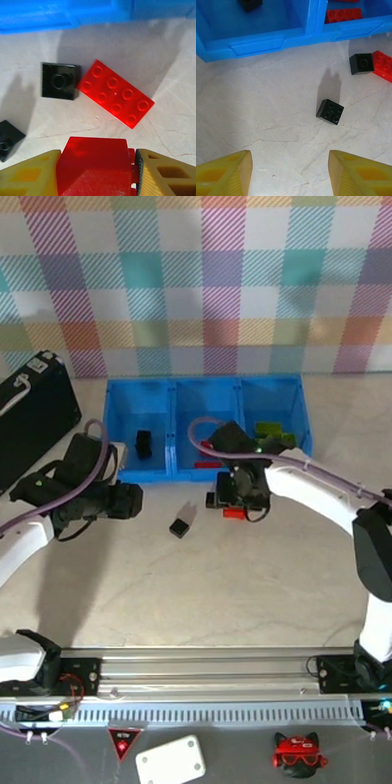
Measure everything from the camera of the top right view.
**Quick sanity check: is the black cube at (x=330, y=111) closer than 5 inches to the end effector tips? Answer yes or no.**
No

